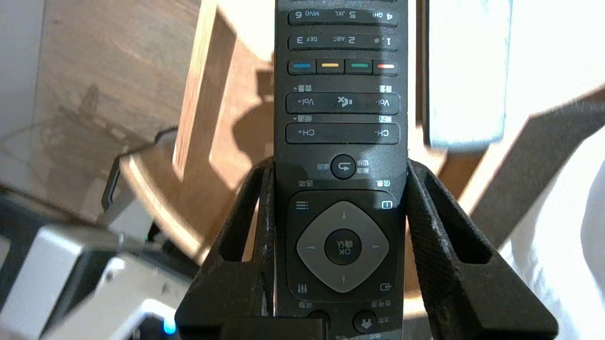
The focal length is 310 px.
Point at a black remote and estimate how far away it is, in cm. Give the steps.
Location: (341, 37)
Edges: (275, 170), (406, 170)
Span in pixels = 406 − 275 = 131 px
Actual span ≈ 3.7 cm
Depth = focal length × actual span ÷ span in pixels = 310 × 3.7 ÷ 131 = 8.8 cm
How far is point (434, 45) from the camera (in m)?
0.19
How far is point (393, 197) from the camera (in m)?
0.09
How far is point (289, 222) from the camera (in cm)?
8.6
